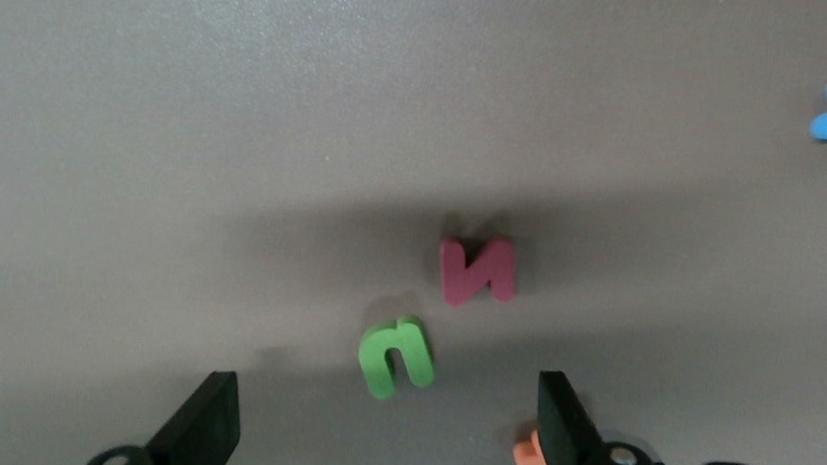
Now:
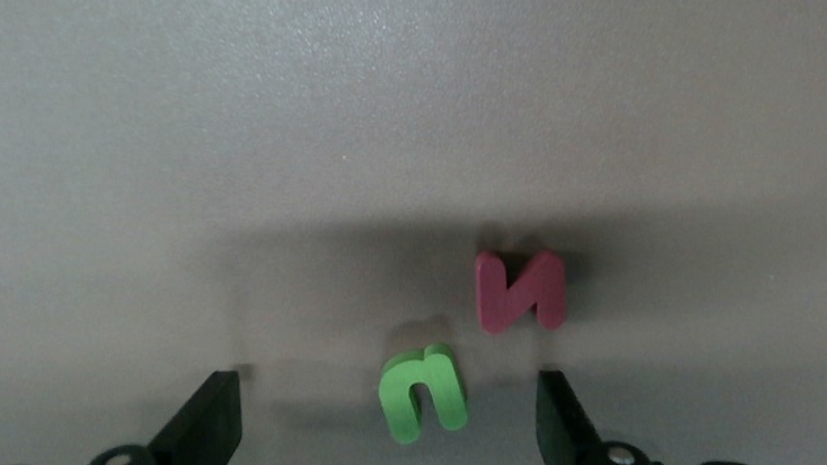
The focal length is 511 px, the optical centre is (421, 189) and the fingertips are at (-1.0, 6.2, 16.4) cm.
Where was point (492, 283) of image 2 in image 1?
[454, 264]
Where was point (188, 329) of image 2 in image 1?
[192, 307]
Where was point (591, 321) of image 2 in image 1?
[537, 294]
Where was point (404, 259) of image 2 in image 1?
[380, 244]
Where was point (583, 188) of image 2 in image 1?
[531, 183]
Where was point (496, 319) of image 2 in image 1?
[457, 294]
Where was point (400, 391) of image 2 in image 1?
[377, 355]
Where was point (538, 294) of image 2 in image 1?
[492, 274]
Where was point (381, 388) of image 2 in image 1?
[360, 353]
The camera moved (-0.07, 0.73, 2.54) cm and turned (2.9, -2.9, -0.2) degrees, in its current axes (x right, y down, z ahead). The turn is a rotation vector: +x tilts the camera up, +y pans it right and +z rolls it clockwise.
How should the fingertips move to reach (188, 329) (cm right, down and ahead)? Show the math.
Same point in image 1: (192, 307)
Lens distortion: small
With the camera's turn undone = (192, 307) rotated by (-2.9, 2.9, 0.2) degrees = (219, 331)
Disparity in x = 219 - 188 = 31 px
Pixels from centre = 219 - 421 = -202 px
Depth = (focal length × move right - pixels from centre × move ahead) / disparity = (511 × (-0.07) - (-202) × 2.54) / 31 = (-35.77 - (-513.08)) / 31 = 477.31 / 31 = 15.4 cm
Right of the camera = (x - centre x) × depth / focal length = (188 - 421) × 15.4 / 511 = -7.0 cm
Down from the camera = (y - centre y) × depth / focal length = (329 - 189) × 15.4 / 511 = 4.2 cm
Offset = (right, down, depth) - fingertips = (-7.0, 4.2, 15.4) - (-1.0, 6.2, 16.4) = (-6.0, -2.0, -1.0) cm
If I closed now, would that point be between the fingertips? no
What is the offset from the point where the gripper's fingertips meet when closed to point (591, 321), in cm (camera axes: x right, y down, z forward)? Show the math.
Same point in image 1: (537, 294)
Lens distortion: small
With the camera's turn undone = (537, 294) rotated by (-2.9, 2.9, 0.2) degrees = (566, 323)
Disparity in x = 566 - 591 = -25 px
Pixels from centre = 566 - 421 = 145 px
Depth = (focal length × move right - pixels from centre × move ahead) / disparity = (511 × (-0.07) - 145 × 2.54) / (-25) = (-35.77 - 368.3) / (-25) = -404.07 / (-25) = 16.2 cm
Right of the camera = (x - centre x) × depth / focal length = (591 - 421) × 16.2 / 511 = 5.4 cm
Down from the camera = (y - centre y) × depth / focal length = (321 - 189) × 16.2 / 511 = 4.2 cm
Offset = (right, down, depth) - fingertips = (5.4, 4.2, 16.2) - (-1.0, 6.2, 16.4) = (6.4, -2.0, -0.2) cm
If I closed now, would that point be between the fingertips? no
